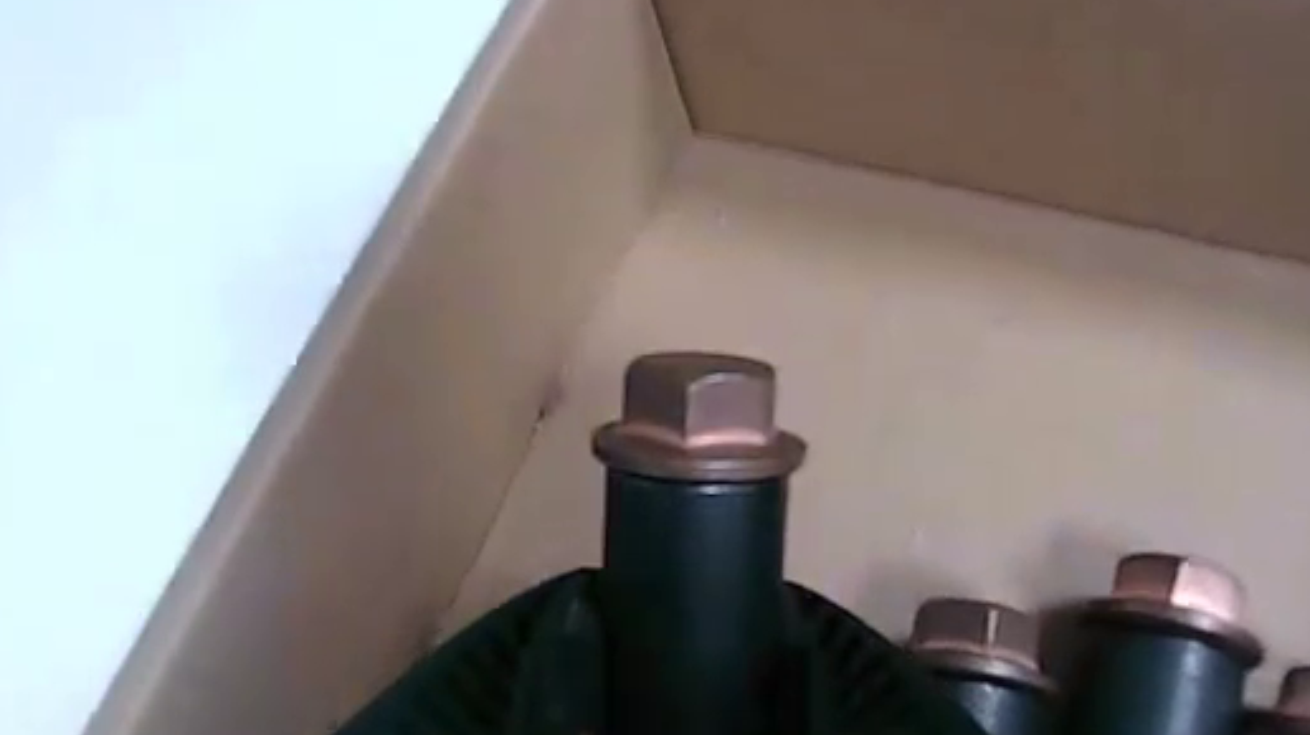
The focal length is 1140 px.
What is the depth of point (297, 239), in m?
0.227
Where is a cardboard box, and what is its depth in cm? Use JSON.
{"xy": [1111, 242], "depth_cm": 20.1}
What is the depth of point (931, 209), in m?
0.209
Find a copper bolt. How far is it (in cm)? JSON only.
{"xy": [698, 409], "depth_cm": 12.1}
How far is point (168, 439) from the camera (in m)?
0.204
